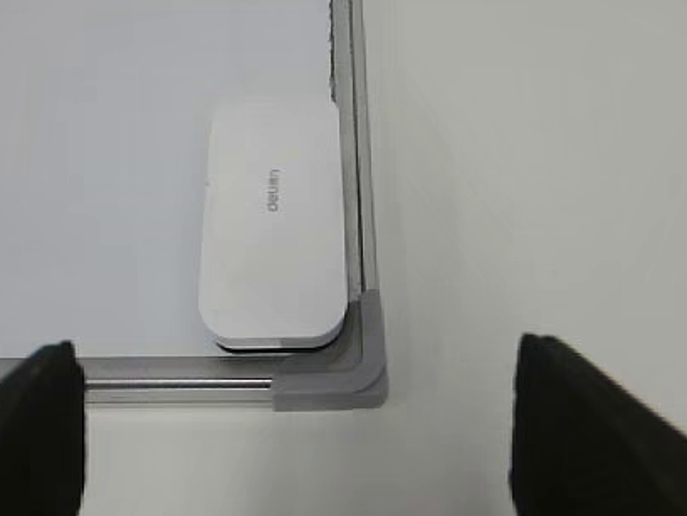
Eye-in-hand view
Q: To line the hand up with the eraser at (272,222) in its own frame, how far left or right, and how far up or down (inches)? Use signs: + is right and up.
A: [-0.2, -2.7]
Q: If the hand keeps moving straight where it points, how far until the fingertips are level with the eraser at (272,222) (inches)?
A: 8.5
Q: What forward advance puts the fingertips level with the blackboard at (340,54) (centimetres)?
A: 34.4
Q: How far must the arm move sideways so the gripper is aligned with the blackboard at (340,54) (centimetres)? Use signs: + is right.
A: 3.1
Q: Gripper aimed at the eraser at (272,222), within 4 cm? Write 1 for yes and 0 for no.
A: 0
